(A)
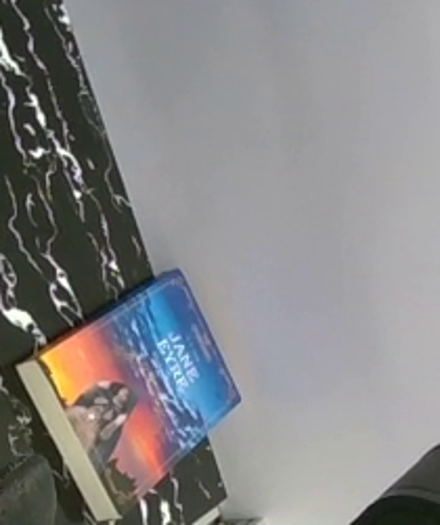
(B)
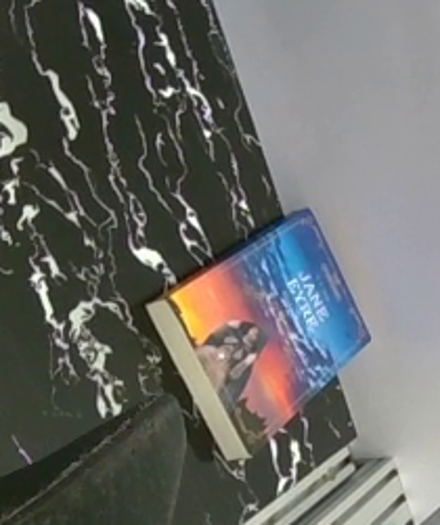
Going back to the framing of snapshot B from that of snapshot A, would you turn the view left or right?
left
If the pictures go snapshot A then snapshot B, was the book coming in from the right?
no
